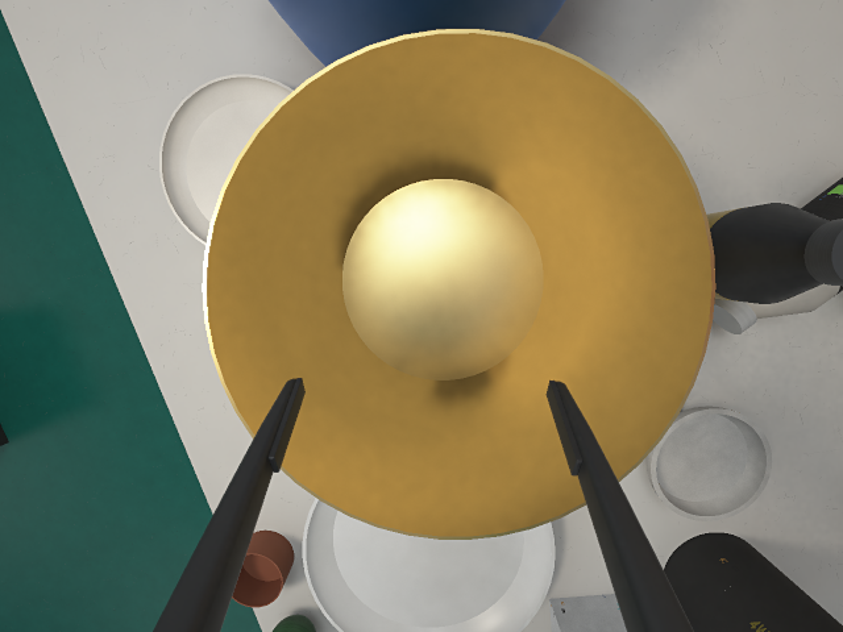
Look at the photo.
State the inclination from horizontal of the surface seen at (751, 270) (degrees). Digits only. 67
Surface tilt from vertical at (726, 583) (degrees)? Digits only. 0
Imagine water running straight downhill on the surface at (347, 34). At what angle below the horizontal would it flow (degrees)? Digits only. 89
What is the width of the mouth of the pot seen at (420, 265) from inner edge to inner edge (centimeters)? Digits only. 20
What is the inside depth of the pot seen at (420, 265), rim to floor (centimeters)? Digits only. 18
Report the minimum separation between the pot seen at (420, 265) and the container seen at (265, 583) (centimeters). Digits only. 18
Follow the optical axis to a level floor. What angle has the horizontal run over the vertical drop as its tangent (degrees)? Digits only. 7
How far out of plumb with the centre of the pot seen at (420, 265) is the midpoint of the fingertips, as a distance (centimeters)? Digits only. 2
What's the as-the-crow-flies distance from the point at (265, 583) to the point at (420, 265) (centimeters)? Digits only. 32
